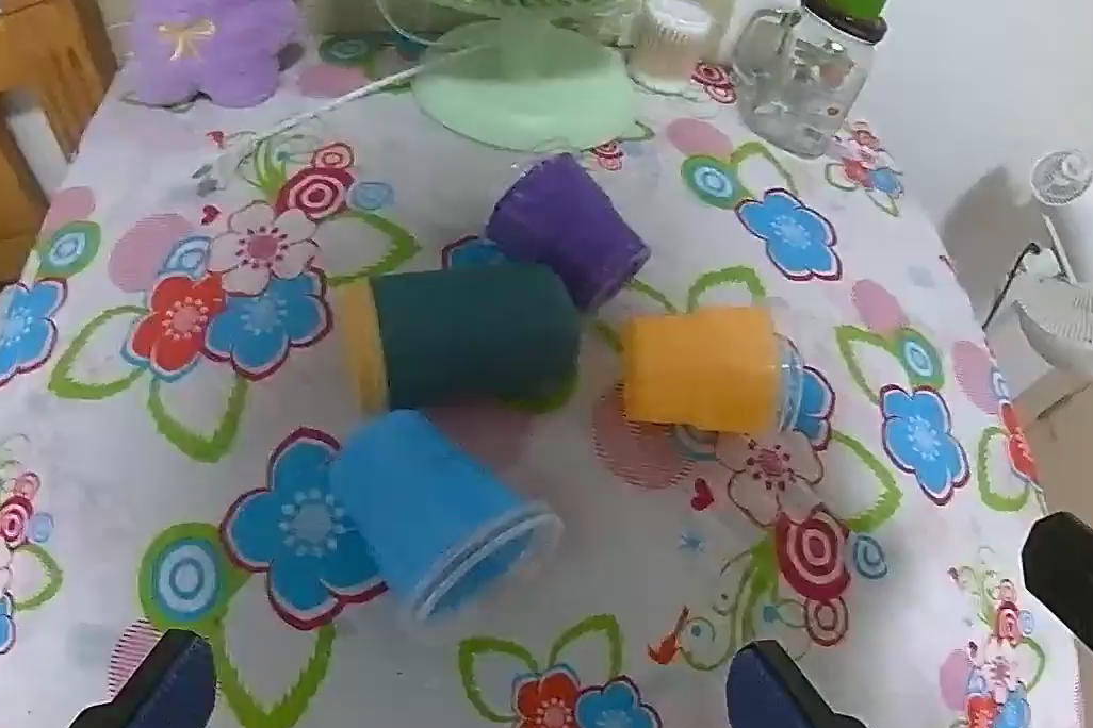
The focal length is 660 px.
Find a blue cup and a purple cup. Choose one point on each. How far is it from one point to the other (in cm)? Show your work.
Blue cup: pixel (445, 529), depth ≈ 23.7 cm
Purple cup: pixel (557, 221), depth ≈ 32.7 cm
Offset in the image plane ≈ 15.9 cm
Depth offset = 32.7 - 23.7 = 9.0 cm
Distance = √(offset in the image plane² + depth offset²) = √(15.9² + 9.0²) = 18.3 cm
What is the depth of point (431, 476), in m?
0.254
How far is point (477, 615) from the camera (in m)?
0.295
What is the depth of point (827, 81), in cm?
38.7
